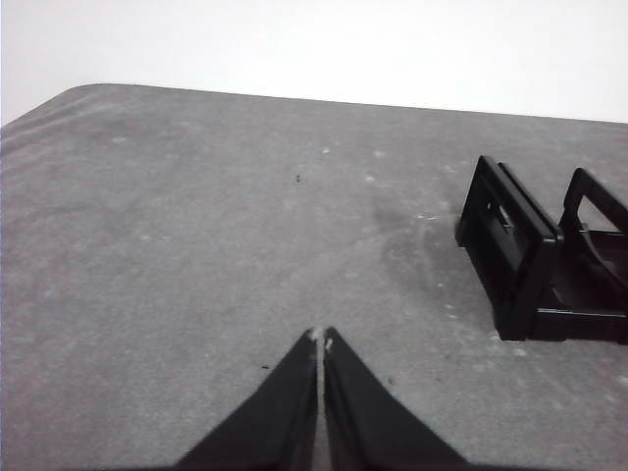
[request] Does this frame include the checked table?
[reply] No
[request] Give a pixel on the rack, and its distance along the optical axis in cm.
[reply] (541,259), 25.9 cm
